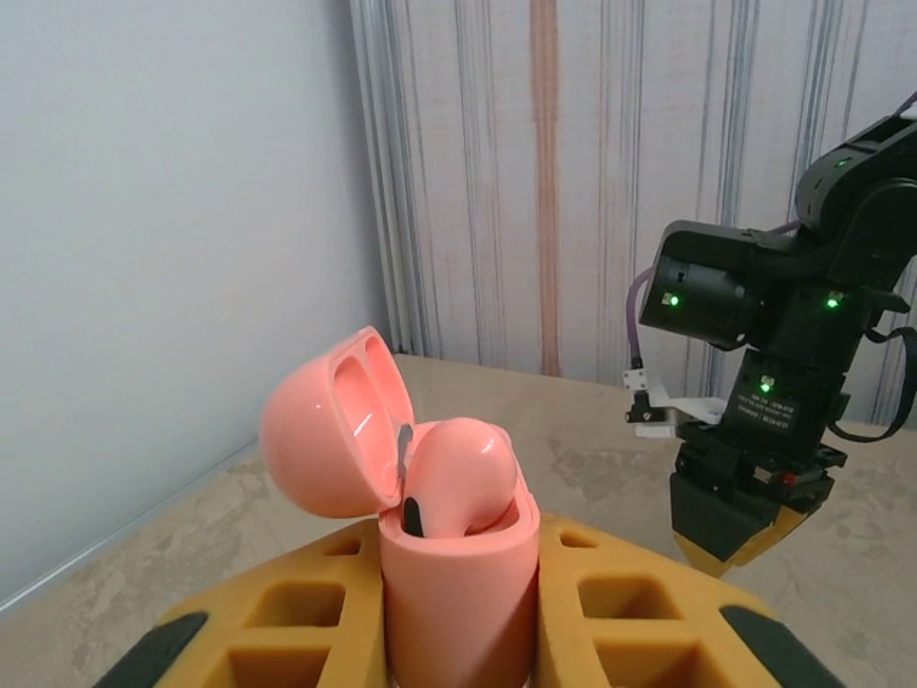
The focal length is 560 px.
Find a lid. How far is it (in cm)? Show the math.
Pixel: (333, 422)
Edge pixels: (306, 364), (379, 510)
Size in the image = √((379 - 306)² + (510 - 364)²) = 163 px
Physical size ≈ 2.1 cm
Depth = focal length × physical size / size in the image = 560 × 2.1 / 163 = 7.2 cm
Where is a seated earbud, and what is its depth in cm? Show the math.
Pixel: (460, 480)
Edge pixels: (406, 478), (516, 478)
Size in the image = 516 - 406 = 110 px
Physical size ≈ 1.5 cm
Depth = focal length × physical size / size in the image = 560 × 1.5 / 110 = 7.6 cm
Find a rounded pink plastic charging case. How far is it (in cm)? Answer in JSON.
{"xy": [460, 594], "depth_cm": 6.6}
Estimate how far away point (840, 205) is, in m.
0.291
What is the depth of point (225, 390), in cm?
73.0
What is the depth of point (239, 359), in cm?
74.2
